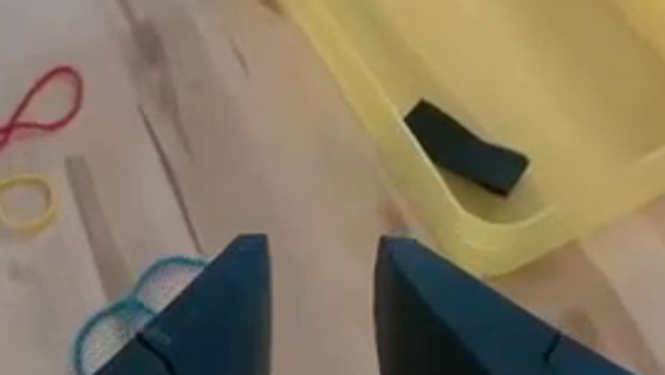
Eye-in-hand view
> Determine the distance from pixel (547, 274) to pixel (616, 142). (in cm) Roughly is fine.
about 7 cm
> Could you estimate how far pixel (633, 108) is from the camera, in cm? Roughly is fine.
about 37 cm
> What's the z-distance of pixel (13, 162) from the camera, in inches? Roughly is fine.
about 15 in
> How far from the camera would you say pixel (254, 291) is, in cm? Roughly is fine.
about 9 cm
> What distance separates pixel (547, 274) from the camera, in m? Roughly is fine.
about 0.34 m
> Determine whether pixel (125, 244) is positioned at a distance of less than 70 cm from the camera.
yes
